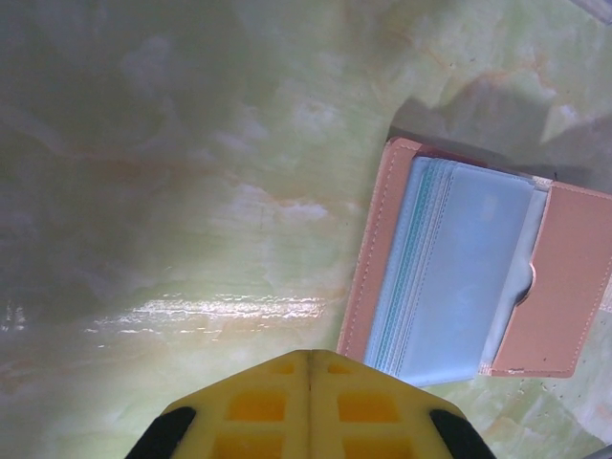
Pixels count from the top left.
Input: how much do we shift the wrist sideways to center the fingers on the card holder at [564, 287]
Options: 13.3 centimetres right | 13.3 centimetres left
Output: 13.3 centimetres right
Input: In the direction the fingers point, how far is the card holder at [564, 287] ahead of the jaws?
Options: 15.8 centimetres | 8.9 centimetres
Output: 8.9 centimetres
